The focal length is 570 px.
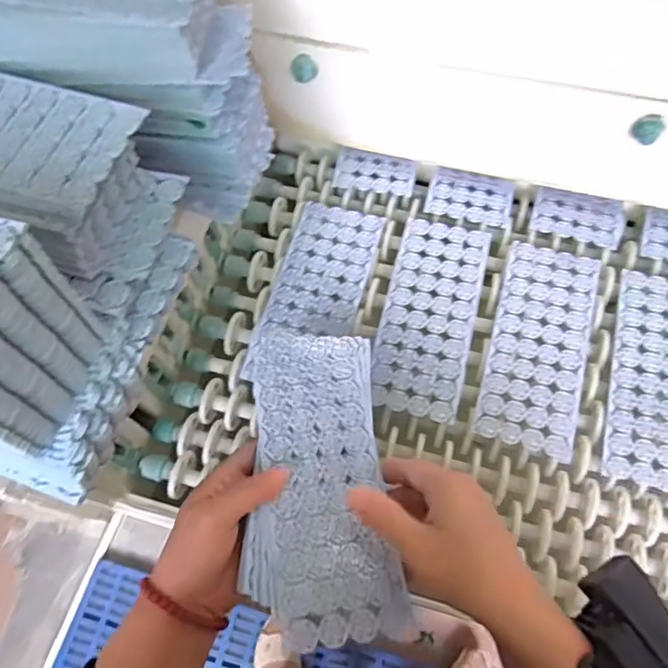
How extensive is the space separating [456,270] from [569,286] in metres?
0.106

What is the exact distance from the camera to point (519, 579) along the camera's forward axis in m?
0.311

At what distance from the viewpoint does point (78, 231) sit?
1.090 feet

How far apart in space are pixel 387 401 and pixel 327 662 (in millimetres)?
948

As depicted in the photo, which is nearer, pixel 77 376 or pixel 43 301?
pixel 43 301

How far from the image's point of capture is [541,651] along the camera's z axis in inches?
11.73

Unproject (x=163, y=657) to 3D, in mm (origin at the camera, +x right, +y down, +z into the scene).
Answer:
(-107, 203, 356)

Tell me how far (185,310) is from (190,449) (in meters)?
0.126

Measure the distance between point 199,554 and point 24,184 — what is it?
246 mm

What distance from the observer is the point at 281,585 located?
35.9 cm

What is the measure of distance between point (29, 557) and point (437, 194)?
138.1 cm

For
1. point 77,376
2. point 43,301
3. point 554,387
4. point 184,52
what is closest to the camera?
point 43,301

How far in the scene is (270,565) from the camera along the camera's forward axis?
36.6cm

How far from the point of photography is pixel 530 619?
0.302 m

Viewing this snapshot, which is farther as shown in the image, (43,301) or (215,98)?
(215,98)

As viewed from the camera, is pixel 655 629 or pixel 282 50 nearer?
pixel 655 629

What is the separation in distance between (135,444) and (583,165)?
23.09 inches

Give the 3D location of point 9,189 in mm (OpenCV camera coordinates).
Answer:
(-188, -84, 329)

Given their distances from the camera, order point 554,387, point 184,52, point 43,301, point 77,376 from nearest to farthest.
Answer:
point 43,301 < point 77,376 < point 184,52 < point 554,387

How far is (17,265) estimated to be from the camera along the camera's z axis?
0.845 ft

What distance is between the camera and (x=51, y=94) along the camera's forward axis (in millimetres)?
360

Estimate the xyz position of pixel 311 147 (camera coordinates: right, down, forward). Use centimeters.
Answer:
(-2.5, -21.1, 64.3)

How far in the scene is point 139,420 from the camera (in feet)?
1.681
